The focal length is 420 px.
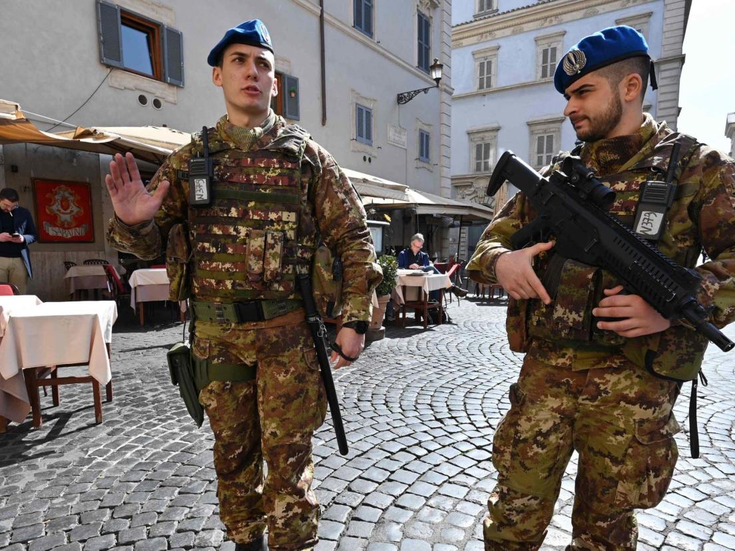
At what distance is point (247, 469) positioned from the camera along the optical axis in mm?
1713

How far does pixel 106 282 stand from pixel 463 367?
592cm

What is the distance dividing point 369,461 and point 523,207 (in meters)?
1.80

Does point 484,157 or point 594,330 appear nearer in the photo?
point 594,330

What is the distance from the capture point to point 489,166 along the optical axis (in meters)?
24.0

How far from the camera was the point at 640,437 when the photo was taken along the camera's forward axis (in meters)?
1.27

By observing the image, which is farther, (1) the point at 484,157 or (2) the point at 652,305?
(1) the point at 484,157

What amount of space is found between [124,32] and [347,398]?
828 centimetres

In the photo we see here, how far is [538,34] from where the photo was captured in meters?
22.2

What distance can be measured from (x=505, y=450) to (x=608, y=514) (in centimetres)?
36

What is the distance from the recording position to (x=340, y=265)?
173 cm

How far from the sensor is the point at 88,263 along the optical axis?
7.69m

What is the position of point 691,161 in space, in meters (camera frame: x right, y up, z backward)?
(1.02, 0.36, -1.29)

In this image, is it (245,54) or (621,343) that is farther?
(245,54)

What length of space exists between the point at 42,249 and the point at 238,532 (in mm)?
7663

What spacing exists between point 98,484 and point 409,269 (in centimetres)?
558

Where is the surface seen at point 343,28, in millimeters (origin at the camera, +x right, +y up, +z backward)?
(-675, 7191, -12313)

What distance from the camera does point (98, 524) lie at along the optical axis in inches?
80.7

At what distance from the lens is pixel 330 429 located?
120 inches

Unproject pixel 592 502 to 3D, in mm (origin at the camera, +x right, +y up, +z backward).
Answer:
(746, -752, -1371)

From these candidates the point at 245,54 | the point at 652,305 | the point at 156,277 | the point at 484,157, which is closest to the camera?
the point at 652,305

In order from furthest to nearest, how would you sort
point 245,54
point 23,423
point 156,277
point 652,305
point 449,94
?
point 449,94 > point 156,277 > point 23,423 > point 245,54 > point 652,305

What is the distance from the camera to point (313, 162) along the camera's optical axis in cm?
172
